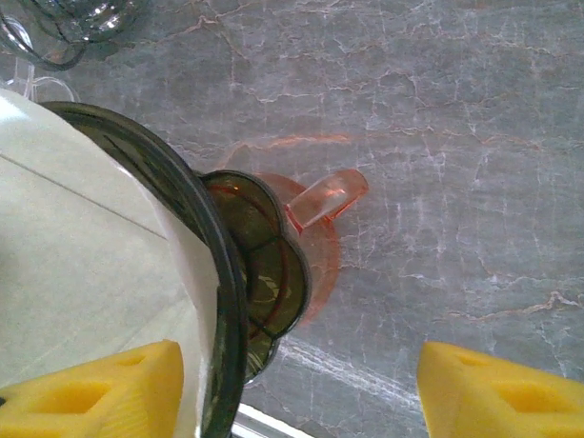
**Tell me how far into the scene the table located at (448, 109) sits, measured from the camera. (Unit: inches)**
8.9 in

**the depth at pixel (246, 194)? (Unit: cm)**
15.8 cm

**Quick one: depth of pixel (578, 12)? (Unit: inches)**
8.3 in

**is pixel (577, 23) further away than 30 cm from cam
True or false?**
False

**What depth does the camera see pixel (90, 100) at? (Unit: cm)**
28.2 cm

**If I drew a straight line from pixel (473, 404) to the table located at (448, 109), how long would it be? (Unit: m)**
0.200 m

